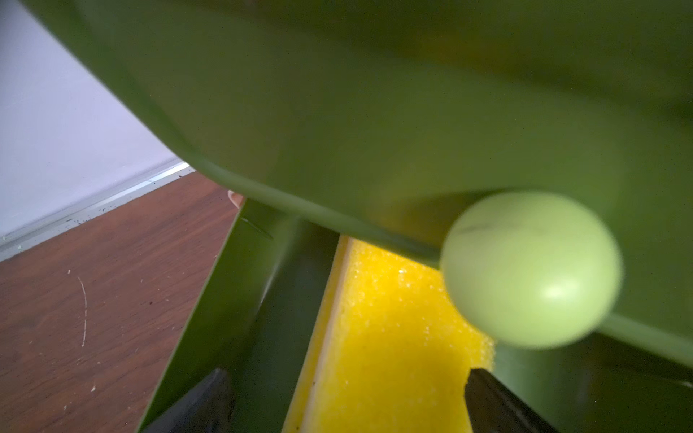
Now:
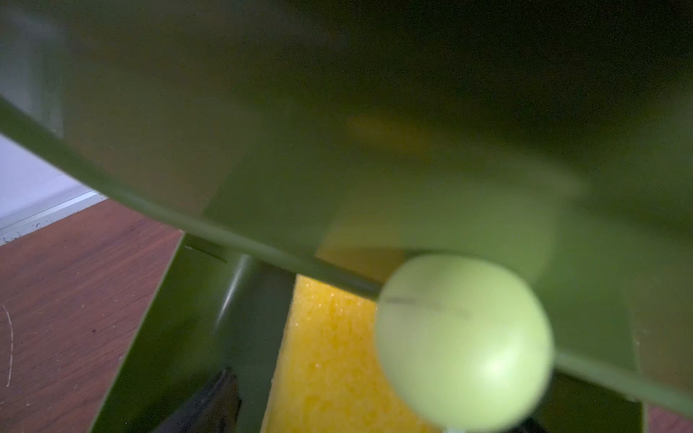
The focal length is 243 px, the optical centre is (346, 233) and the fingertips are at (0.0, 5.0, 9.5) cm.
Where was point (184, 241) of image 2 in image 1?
[240, 215]
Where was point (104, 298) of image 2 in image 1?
[159, 274]
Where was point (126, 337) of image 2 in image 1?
[177, 309]
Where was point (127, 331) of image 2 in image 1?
[179, 304]
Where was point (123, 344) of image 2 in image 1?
[175, 316]
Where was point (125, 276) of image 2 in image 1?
[176, 256]
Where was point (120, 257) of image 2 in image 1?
[172, 238]
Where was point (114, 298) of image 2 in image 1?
[168, 275]
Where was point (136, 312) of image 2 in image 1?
[186, 288]
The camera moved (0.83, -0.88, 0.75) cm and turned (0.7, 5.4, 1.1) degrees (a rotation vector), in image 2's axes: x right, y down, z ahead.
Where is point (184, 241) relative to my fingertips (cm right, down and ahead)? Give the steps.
Match in image 1: (240, 215)
Lens distortion: small
Corrected for the turn = (240, 215) rotated by (-0.7, -5.4, -1.1) degrees = (211, 220)
Shift in x = 211 - 184 = 27 px
Pixels from centre = 211 - 346 = -135 px
Depth = (focal length * move right - pixels from centre * move ahead) / shift = (243 * 0.83 - (-135) * 0.75) / 27 = (201.69 - (-101.25)) / 27 = 302.94 / 27 = 11.2 cm
Right of the camera = (x - centre x) * depth / focal length = (184 - 346) * 11.2 / 243 = -7.5 cm
Down from the camera = (y - centre y) * depth / focal length = (241 - 233) * 11.2 / 243 = 0.4 cm
Offset = (right, down, depth) - fingertips = (-7.5, 0.4, 11.2) - (0.0, 5.0, 9.5) = (-7.5, -4.6, 1.7) cm
Is that point where the fingertips would close? no
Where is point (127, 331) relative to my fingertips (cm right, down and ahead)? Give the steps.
Match in image 1: (179, 304)
Lens distortion: small
Corrected for the turn = (179, 304) rotated by (-0.7, -5.4, -1.1) degrees = (144, 316)
Shift in x = 144 - 127 = 17 px
Pixels from centre = 144 - 346 = -202 px
Depth = (focal length * move right - pixels from centre * move ahead) / shift = (243 * 0.83 - (-202) * 0.75) / 17 = (201.69 - (-151.5)) / 17 = 353.19 / 17 = 20.8 cm
Right of the camera ~ -18.8 cm
Down from the camera ~ 7.8 cm
Offset = (right, down, depth) - fingertips = (-18.8, 7.8, 20.8) - (0.0, 5.0, 9.5) = (-18.8, 2.8, 11.3) cm
Is that point where the fingertips would close? no
